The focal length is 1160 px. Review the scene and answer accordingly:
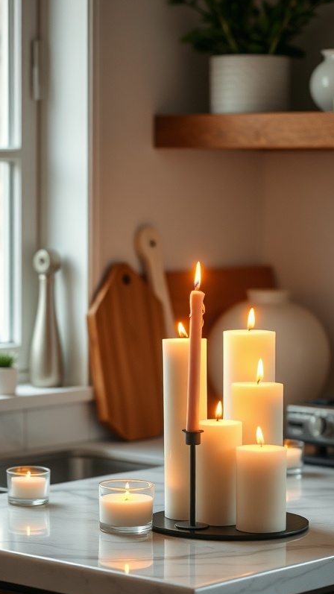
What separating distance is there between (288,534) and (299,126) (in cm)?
113

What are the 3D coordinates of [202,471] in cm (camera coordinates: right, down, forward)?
(5, 25, 165)

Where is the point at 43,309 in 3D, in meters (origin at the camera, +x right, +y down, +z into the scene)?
(-0.27, 0.03, 2.53)

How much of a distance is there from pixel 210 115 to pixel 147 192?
0.23 m

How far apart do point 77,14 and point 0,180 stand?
396 millimetres

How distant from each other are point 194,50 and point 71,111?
1.19ft

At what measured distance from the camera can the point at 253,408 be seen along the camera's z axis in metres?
1.67

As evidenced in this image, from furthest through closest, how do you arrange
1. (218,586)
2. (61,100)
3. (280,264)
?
(280,264) → (61,100) → (218,586)

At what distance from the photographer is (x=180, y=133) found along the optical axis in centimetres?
268

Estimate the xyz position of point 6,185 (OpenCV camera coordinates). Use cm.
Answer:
(-36, -25, 257)

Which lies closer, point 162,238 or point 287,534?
point 287,534

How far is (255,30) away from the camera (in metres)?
2.70

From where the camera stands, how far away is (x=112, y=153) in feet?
8.51

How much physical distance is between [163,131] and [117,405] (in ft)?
2.12

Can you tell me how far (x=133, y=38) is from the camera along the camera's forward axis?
264 centimetres

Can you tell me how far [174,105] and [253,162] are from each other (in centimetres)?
33

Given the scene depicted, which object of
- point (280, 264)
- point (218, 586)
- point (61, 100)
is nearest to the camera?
point (218, 586)

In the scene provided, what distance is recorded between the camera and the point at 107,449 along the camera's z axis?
2.46 meters

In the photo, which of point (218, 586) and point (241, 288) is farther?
point (241, 288)

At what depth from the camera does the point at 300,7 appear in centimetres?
267

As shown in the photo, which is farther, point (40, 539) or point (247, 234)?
point (247, 234)

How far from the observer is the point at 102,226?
2.58m

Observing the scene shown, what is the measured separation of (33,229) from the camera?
260 centimetres
